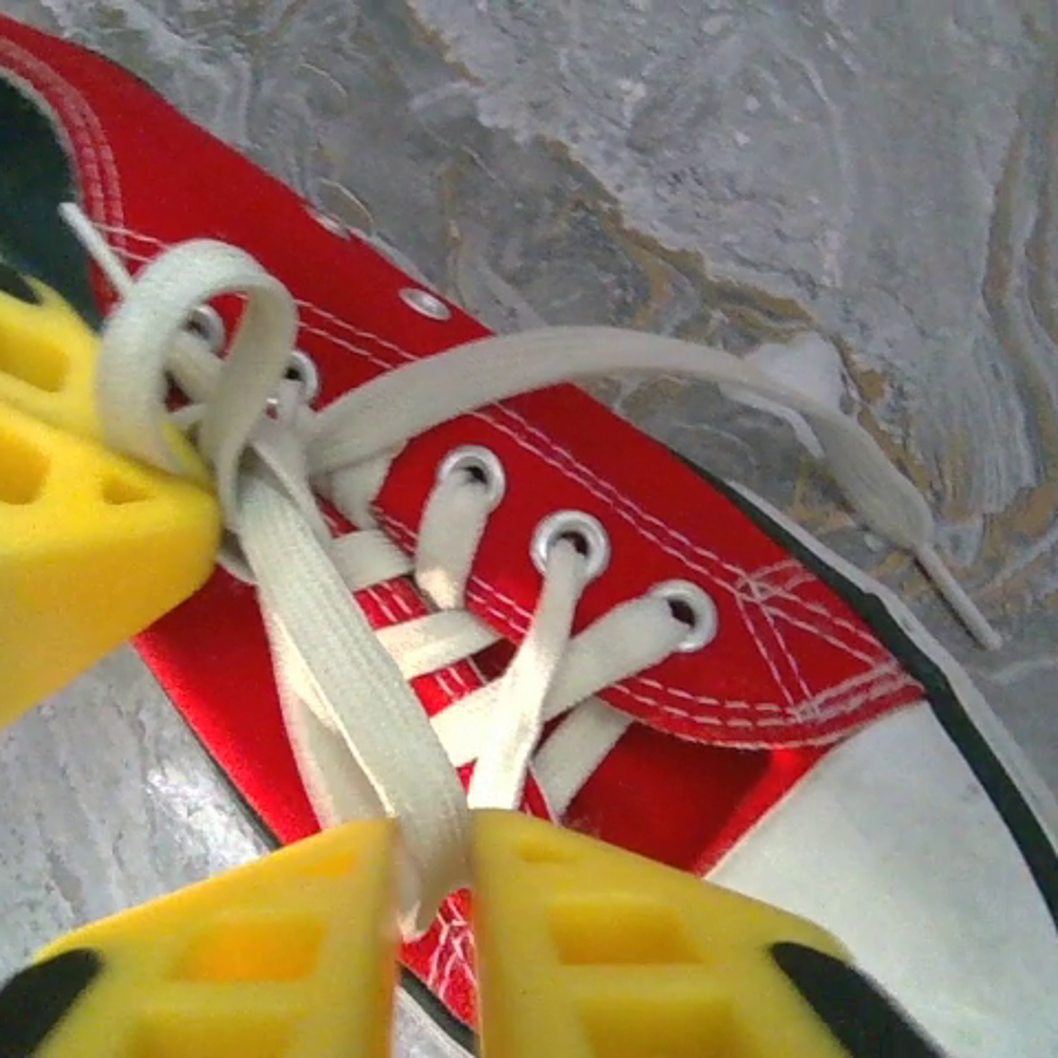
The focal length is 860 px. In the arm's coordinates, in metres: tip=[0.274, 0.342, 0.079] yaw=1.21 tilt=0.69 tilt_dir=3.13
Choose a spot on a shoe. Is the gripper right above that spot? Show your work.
Shoe: pixel (638, 660)
Where the gripper would land: (433, 855)
Gap right in the image ≈ 0.023 m
Gap up in the image ≈ 0.021 m
Image right, in the arm's axes = (cos(yaw), sin(yaw)) = (cos(1.21), sin(1.21)) = (0.353, 0.936)
Image up, in the arm's axes = (-sin(yaw), cos(yaw)) = (-0.936, 0.353)
Move = gap right × image right + gap up × image up = 0.023 × (0.353, 0.936) + 0.021 × (-0.936, 0.353) = (-0.012, 0.029) m
Goal = tip + move = (0.274, 0.342) + (-0.012, 0.029) = (0.262, 0.371) m
Distance to move = √((-0.012)² + 0.029²) = 0.031 m
Lined up (within 0.02 m)? 0.031 ≥ 0.02, so no
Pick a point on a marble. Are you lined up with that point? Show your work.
Marble: pixel (889, 181)
Where the gripper would land: (433, 855)
Gap right in the image ≈ 0.069 m
Gap up in the image ≈ 0.104 m
Image right, in the arm's axes = (cos(yaw), sin(yaw)) = (cos(1.21), sin(1.21)) = (0.353, 0.936)
Image up, in the arm's axes = (-sin(yaw), cos(yaw)) = (-0.936, 0.353)
Move = gap right × image right + gap up × image up = 0.069 × (0.353, 0.936) + 0.104 × (-0.936, 0.353) = (-0.073, 0.101) m
Goal = tip + move = (0.274, 0.342) + (-0.073, 0.101) = (0.201, 0.443) m
Distance to move = √((-0.073)² + 0.101²) = 0.125 m
Lined up (within 0.02 m)? 0.125 ≥ 0.02, so no
